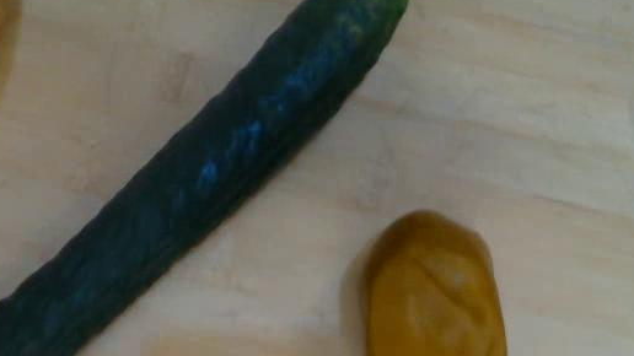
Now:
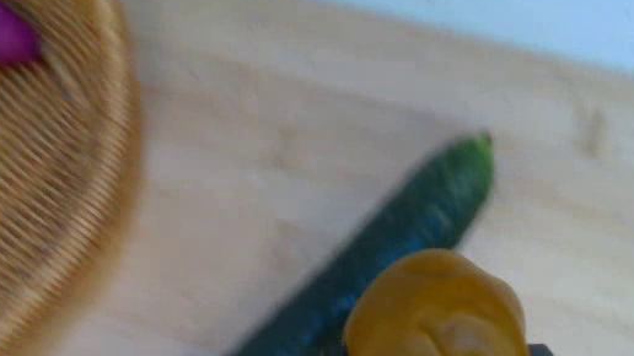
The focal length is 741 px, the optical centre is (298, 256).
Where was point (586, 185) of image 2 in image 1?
[516, 1]
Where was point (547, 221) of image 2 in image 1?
[473, 42]
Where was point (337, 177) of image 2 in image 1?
out of view
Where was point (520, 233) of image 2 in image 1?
[443, 57]
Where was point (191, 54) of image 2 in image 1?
out of view
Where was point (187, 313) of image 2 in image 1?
[74, 158]
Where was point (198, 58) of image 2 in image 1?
out of view
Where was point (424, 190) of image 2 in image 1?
out of view
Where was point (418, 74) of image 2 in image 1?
out of view
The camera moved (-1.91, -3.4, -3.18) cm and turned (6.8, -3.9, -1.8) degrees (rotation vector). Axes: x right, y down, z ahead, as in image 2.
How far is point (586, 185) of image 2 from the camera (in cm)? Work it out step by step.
Same point in image 1: (516, 1)
Lens distortion: small
Without the rotation = (516, 1) rotated by (-6.8, 3.9, 1.8) degrees = (570, 99)
Shift in y = 99 - 185 = -86 px
Pixels from centre = 99 - 256 = -157 px
Depth = (focal length · move down - pixels from centre · move ahead) / shift = (741 · (-3.4) - (-157) · (-3.18)) / (-86) = (-2519.4 - 499.26) / (-86) = -3018.66 / (-86) = 35.1 cm
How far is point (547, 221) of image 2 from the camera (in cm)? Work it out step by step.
Same point in image 1: (473, 42)
Lens distortion: small
Without the rotation = (473, 42) rotated by (-6.8, 3.9, 1.8) degrees = (527, 138)
Shift in y = 138 - 221 = -83 px
Pixels from centre = 138 - 256 = -118 px
Depth = (focal length · move down - pixels from centre · move ahead) / shift = (741 · (-3.4) - (-118) · (-3.18)) / (-83) = (-2519.4 - 375.24) / (-83) = -2894.64 / (-83) = 34.9 cm
